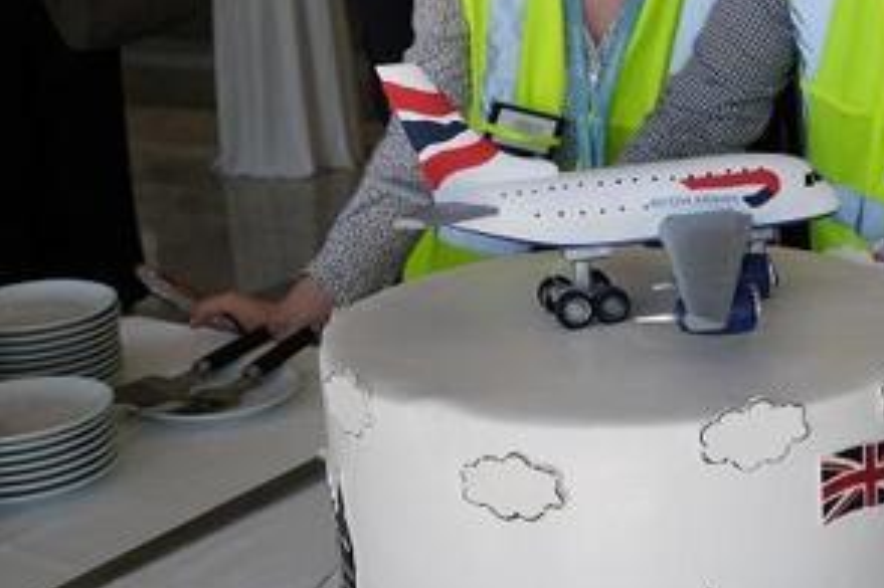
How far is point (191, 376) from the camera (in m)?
1.579
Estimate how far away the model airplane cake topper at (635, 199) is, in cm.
112.2
